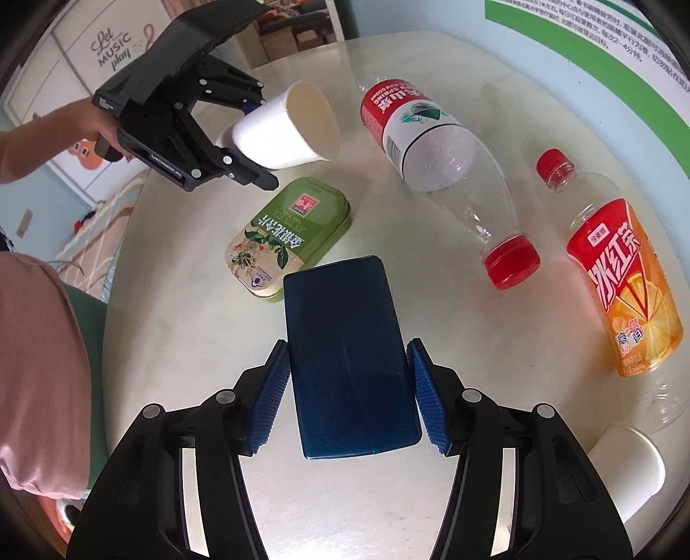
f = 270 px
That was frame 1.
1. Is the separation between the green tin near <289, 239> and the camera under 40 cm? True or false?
true
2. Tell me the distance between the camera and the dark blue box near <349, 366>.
About 10.3 cm.
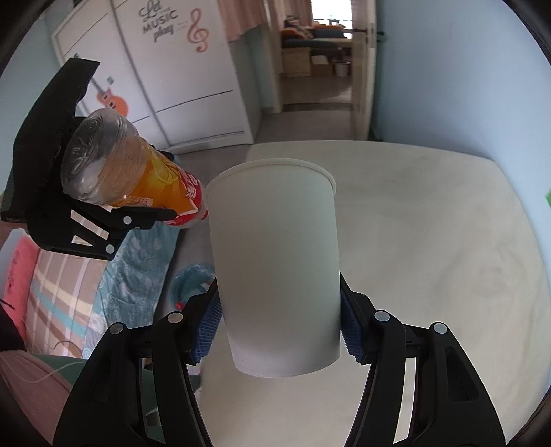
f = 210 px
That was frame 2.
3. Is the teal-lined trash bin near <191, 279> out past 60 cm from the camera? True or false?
true
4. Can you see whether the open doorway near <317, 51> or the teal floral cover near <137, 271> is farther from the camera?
Looks like the open doorway.
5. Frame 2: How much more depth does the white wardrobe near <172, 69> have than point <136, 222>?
Close to 96.0 cm.
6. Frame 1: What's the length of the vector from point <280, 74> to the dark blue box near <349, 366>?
Close to 53.0 cm.
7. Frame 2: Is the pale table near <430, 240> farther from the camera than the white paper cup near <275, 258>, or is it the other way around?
Farther: the pale table
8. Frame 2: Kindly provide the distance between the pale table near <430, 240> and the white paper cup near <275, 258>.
They're about 28.0 cm apart.
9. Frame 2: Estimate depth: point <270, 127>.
That's 174.1 cm.
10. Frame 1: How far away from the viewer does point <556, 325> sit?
About 13.1 cm.
